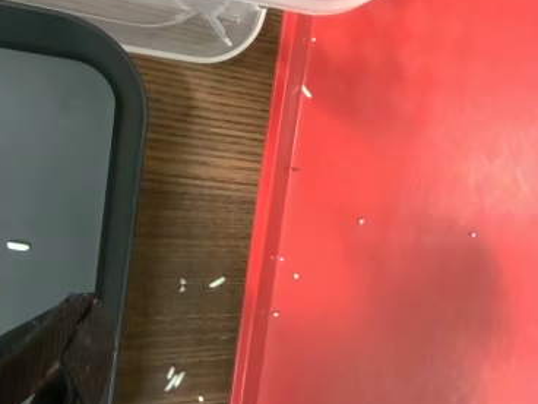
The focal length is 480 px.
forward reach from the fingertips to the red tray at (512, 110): 5.7 in
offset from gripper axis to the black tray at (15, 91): left 4.1 in, up 0.9 in
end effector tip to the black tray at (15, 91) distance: 5.2 in
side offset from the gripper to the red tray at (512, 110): right 3.3 in
